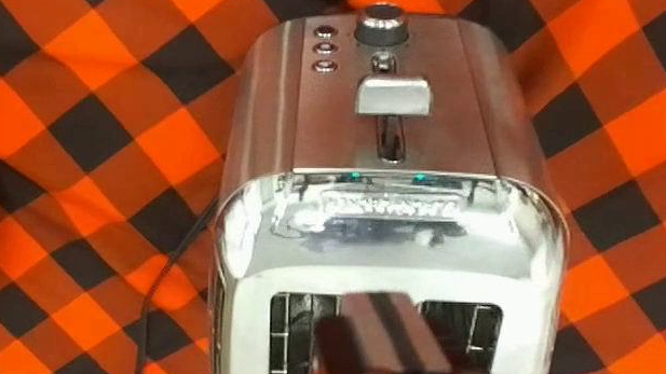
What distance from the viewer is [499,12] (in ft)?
1.58

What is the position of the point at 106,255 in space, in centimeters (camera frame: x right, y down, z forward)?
(-16.4, 4.9, 55.5)

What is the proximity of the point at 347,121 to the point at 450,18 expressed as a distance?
0.12 metres

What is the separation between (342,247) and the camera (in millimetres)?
341

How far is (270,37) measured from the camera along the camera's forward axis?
1.488 feet

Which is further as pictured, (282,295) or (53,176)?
(53,176)

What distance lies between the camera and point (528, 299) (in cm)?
35.6

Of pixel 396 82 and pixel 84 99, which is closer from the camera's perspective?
pixel 396 82

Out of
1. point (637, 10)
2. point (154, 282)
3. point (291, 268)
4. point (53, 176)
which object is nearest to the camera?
point (291, 268)

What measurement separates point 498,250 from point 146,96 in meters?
0.26

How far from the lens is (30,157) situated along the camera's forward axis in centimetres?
51.4

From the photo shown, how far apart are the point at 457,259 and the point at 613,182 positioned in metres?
0.23

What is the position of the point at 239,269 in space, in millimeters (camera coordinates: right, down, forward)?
(-41, 36, 340)

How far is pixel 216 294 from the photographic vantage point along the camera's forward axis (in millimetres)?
357

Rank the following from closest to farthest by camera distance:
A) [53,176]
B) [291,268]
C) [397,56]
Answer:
[291,268] < [397,56] < [53,176]

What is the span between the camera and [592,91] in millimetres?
506

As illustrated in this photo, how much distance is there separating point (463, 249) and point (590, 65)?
7.97 inches

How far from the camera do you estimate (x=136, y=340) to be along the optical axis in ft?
1.96

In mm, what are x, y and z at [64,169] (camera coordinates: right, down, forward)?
(-182, -12, 521)

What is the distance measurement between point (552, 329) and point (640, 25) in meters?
0.20

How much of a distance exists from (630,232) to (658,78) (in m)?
0.11

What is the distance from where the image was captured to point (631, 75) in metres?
0.50

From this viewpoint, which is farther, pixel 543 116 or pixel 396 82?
pixel 543 116
